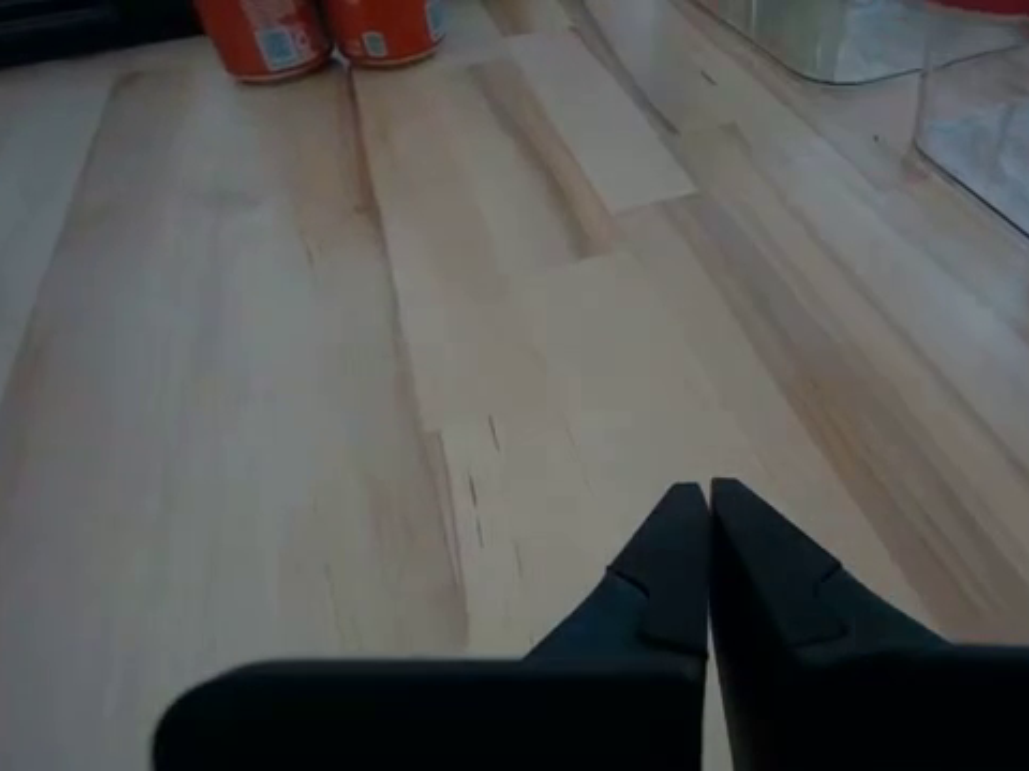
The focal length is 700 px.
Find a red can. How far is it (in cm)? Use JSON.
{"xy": [275, 61], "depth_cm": 38.9}
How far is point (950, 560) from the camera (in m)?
0.183
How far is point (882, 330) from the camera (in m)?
0.242
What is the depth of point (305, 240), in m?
0.295
